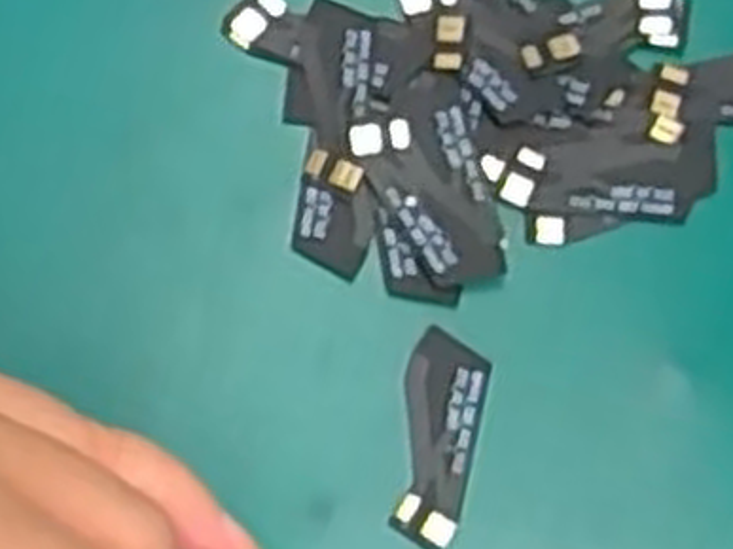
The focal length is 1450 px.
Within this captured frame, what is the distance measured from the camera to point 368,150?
0.27m

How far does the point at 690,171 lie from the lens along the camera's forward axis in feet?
0.88

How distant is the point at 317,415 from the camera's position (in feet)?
0.85

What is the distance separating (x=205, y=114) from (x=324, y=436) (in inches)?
2.52

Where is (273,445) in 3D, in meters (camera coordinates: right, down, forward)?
(-0.016, 0.030, 0.257)

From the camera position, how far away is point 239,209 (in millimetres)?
265

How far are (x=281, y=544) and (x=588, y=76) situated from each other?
0.10m

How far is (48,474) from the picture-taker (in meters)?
0.22

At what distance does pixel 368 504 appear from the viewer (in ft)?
0.84

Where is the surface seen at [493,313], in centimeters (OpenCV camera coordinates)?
(2.3, 0.7, 26.4)

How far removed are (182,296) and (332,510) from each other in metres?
0.05

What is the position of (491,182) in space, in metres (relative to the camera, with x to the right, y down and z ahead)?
(0.022, -0.017, 0.266)

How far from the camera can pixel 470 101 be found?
0.27 m

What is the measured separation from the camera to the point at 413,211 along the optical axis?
0.26 metres

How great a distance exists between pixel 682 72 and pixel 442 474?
0.285 ft

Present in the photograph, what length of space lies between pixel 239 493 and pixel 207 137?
0.07m

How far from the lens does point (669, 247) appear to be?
271 mm
